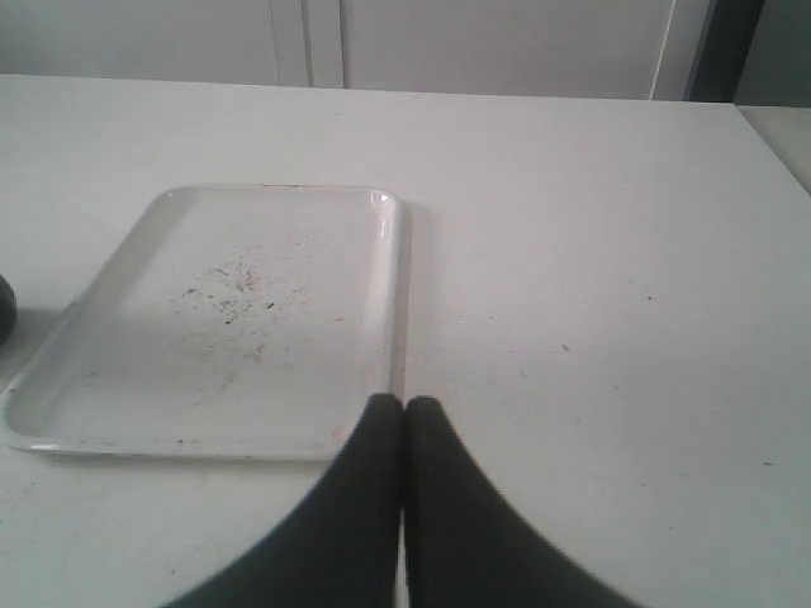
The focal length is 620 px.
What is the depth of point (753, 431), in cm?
31.9
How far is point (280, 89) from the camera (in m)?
0.722
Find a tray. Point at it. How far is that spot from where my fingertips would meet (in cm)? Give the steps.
Where the fingertips would meet: at (401, 442), depth ≈ 12.0 cm
Tray: at (229, 336), depth ≈ 37.3 cm
Ahead = object depth − fingertip depth = 37.3 − 12.0 = 25.3 cm
Right of the fingertips ≈ -10.3 cm
Down from the fingertips ≈ 0.4 cm
Straight-line distance = √(ahead² + right² + down²) = √(25.3² + (-10.3)² + 0.4²) = 27.3 cm
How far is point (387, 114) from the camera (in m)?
0.658
